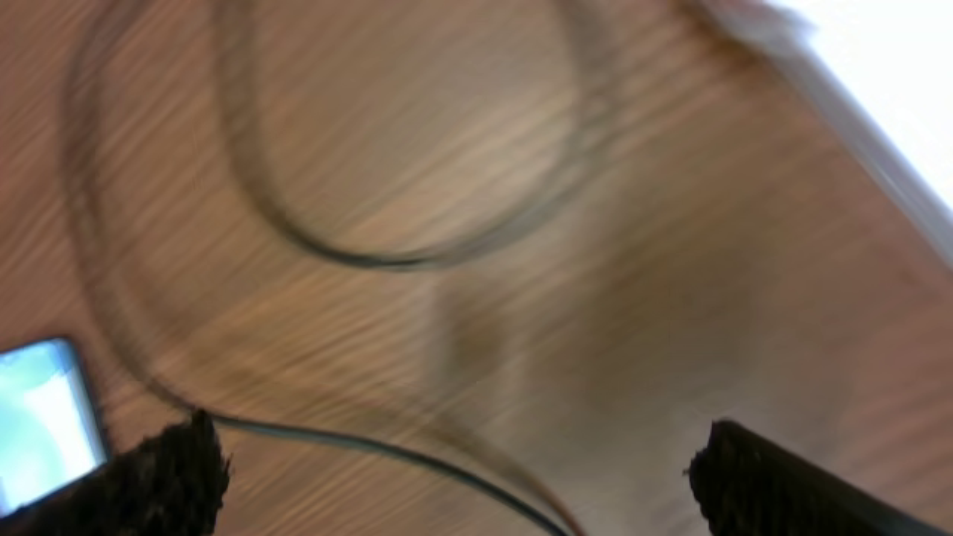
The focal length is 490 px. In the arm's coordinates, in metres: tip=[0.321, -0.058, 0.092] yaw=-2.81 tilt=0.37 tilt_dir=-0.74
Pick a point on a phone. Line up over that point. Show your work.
Phone: at (54, 447)
Where the gripper would land: (520, 327)
Error right in the picture ≈ -0.232 m
Error up in the picture ≈ -0.071 m
Picture right, in the arm's axes = (cos(yaw), sin(yaw)) = (cos(-2.81), sin(-2.81)) = (-0.946, -0.326)
Picture up, in the arm's axes = (-sin(yaw), cos(yaw)) = (0.326, -0.946)
Move = error right × picture right + error up × picture up = -0.232 × (-0.946, -0.326) + (-0.071) × (0.326, -0.946) = (0.196, 0.143) m
New position = tip + move = (0.321, -0.058) + (0.196, 0.143) = (0.517, 0.085) m
Distance to move = √(0.196² + 0.143²) = 0.243 m
Lined up to begin with (within 0.02 m)? 0.243 ≥ 0.02, so no
